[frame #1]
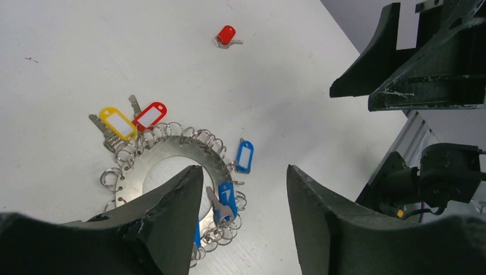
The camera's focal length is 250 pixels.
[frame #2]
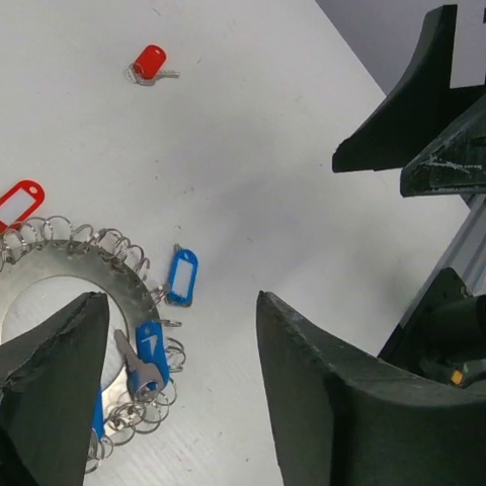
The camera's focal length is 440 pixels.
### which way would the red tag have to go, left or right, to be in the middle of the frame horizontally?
right

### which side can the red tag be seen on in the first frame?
left

